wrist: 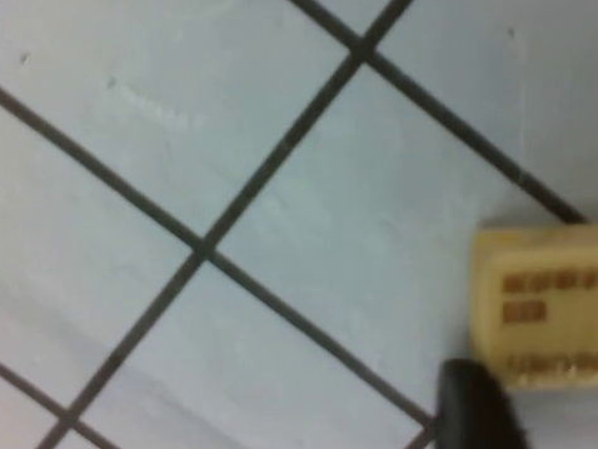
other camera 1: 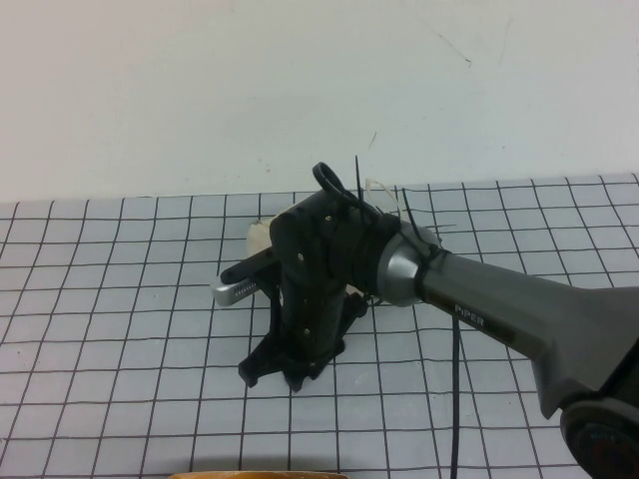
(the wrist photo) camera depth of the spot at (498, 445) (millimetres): 92
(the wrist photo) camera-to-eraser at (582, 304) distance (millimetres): 102
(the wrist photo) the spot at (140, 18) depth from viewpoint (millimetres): 113
